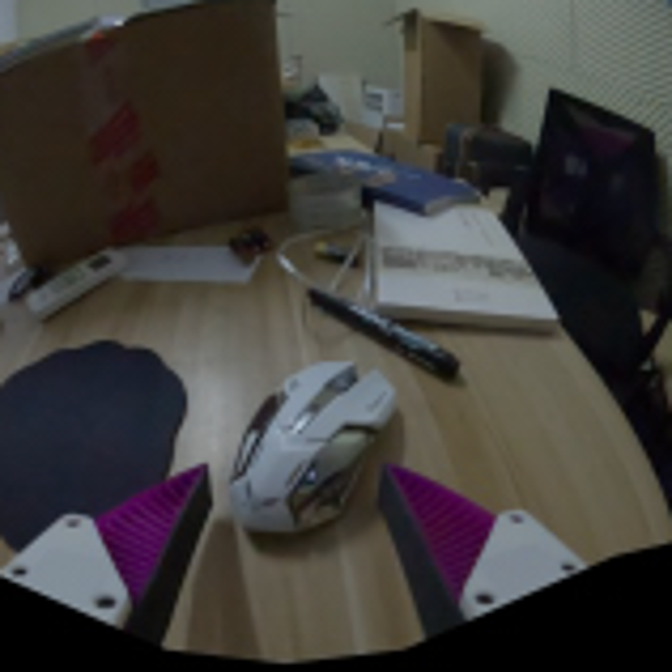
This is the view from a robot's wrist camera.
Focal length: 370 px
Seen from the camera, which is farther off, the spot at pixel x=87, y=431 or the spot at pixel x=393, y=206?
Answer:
The spot at pixel x=393, y=206
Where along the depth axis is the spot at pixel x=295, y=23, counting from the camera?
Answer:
257.4 centimetres
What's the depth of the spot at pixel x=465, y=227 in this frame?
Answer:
43.0 centimetres
